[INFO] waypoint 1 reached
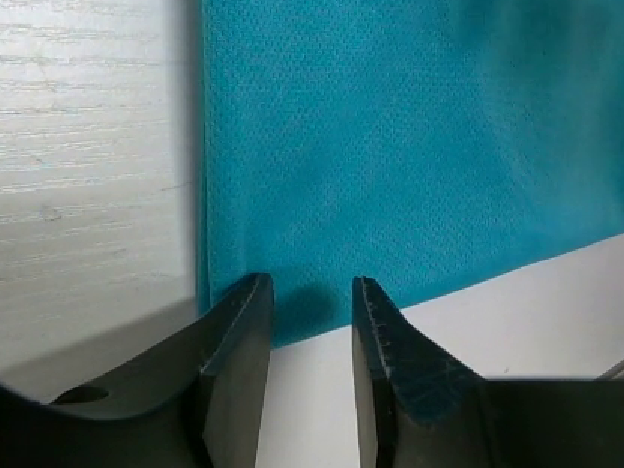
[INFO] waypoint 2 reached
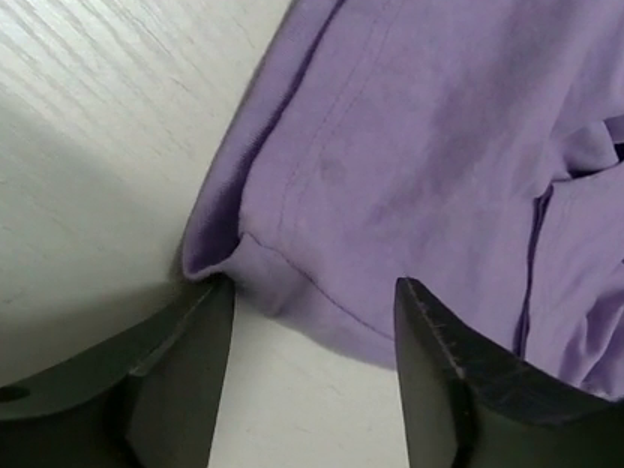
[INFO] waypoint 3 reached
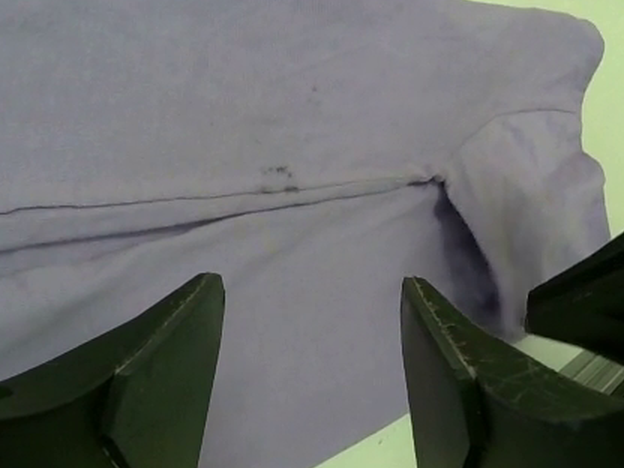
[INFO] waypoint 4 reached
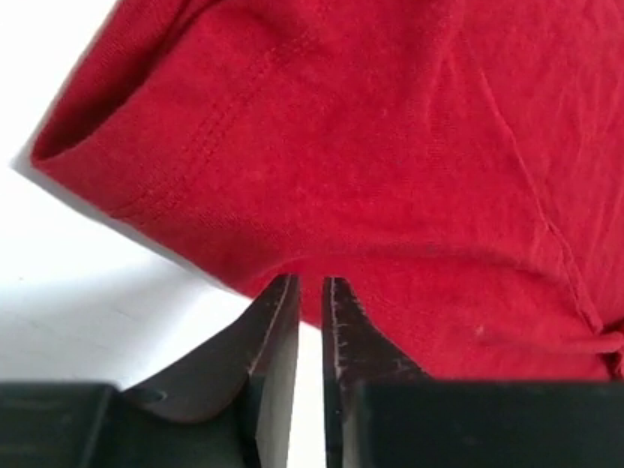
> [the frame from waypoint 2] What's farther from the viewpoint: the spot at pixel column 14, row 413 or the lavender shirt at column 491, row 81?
In terms of distance to the camera, between the spot at pixel column 14, row 413 and the lavender shirt at column 491, row 81 the larger belongs to the lavender shirt at column 491, row 81.
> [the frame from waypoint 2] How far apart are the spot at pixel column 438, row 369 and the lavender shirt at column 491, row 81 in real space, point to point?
The segment joining the spot at pixel column 438, row 369 and the lavender shirt at column 491, row 81 has a length of 0.142 metres.
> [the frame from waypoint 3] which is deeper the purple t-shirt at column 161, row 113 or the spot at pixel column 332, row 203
Between the purple t-shirt at column 161, row 113 and the spot at pixel column 332, row 203, the greater distance from the camera belongs to the spot at pixel column 332, row 203.
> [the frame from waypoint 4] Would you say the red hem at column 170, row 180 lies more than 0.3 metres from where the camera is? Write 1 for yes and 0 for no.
0
